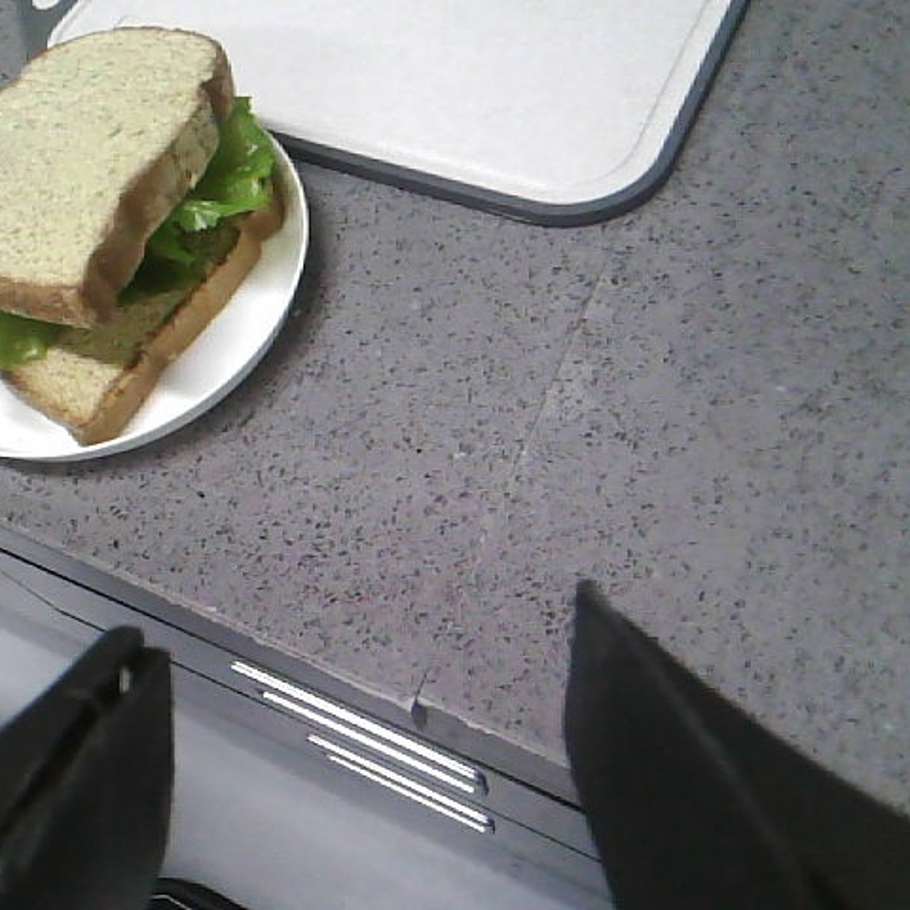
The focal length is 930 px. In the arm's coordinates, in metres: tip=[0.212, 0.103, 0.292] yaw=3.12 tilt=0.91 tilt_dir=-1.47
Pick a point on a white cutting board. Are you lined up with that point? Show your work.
White cutting board: pixel (533, 109)
Spot straight below the gripper: (470, 867)
Gap right in the picture ~ 0.052 m
Gap up in the picture ~ 0.290 m
Picture right, in the arm's axes = (cos(yaw), sin(yaw)) = (cos(3.12), sin(3.12)) = (-1.000, 0.022)
Picture up, in the arm's axes = (-sin(yaw), cos(yaw)) = (-0.022, -1.000)
Move = gap right * picture right + gap up * picture up = 0.052 * (-1.000, 0.022) + 0.290 * (-0.022, -1.000) = (-0.058, -0.289) m
New position = tip + move = (0.212, 0.103) + (-0.058, -0.289) = (0.154, -0.186) m
Length of the move = sqrt((-0.058)**2 + (-0.289)**2) = 0.295 m
Lined up (within 0.02 m)? 0.295 >= 0.02, so no
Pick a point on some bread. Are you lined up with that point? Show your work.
Bread: pixel (54, 254)
Spot straight below the gripper: (470, 867)
Gap right in the picture ~ -0.117 m
Gap up in the picture ~ 0.180 m
Picture right, in the arm's axes = (cos(yaw), sin(yaw)) = (cos(3.12), sin(3.12)) = (-1.000, 0.022)
Picture up, in the arm's axes = (-sin(yaw), cos(yaw)) = (-0.022, -1.000)
Move = gap right * picture right + gap up * picture up = -0.117 * (-1.000, 0.022) + 0.180 * (-0.022, -1.000) = (0.113, -0.183) m
New position = tip + move = (0.212, 0.103) + (0.113, -0.183) = (0.325, -0.080) m
Length of the move = sqrt(0.113**2 + (-0.183)**2) = 0.215 m
Lined up (within 0.02 m)? 0.215 >= 0.02, so no
